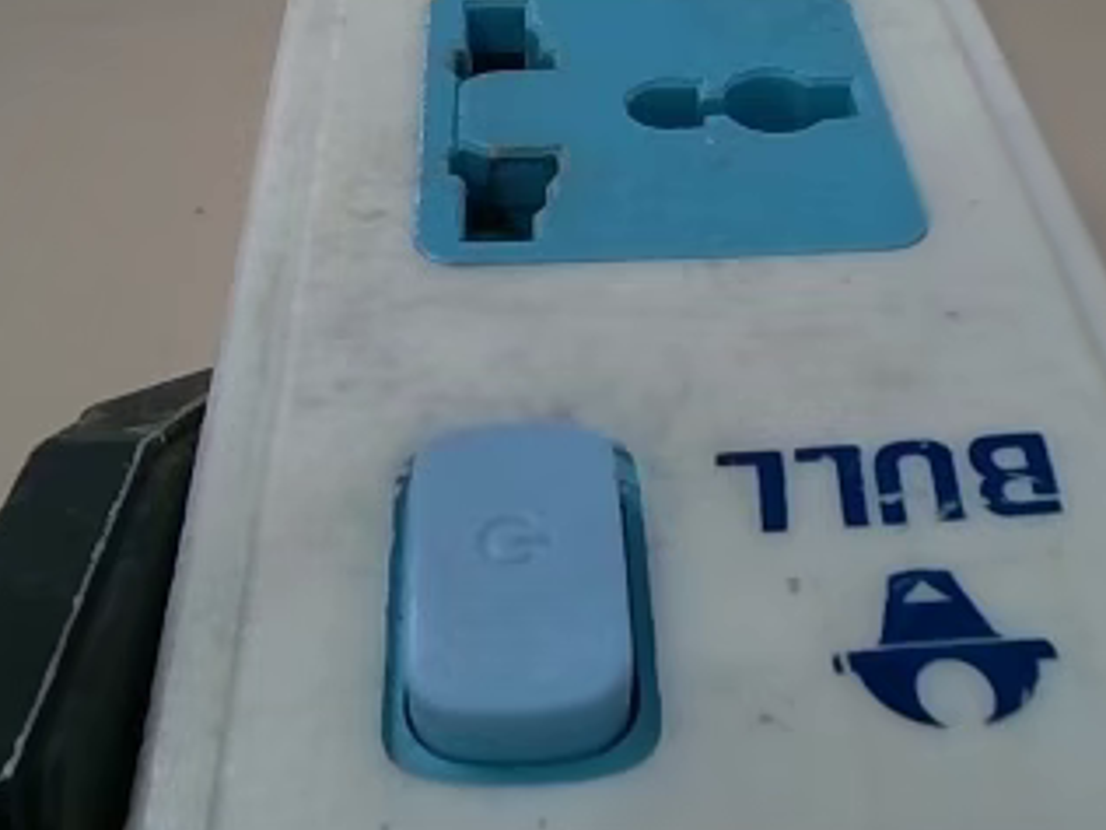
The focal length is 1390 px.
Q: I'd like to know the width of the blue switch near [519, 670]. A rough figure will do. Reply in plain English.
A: The blue switch near [519, 670] is roughly 0.01 m across.
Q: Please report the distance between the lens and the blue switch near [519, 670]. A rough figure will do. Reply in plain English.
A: The camera sees the blue switch near [519, 670] at a depth of 0.06 m.
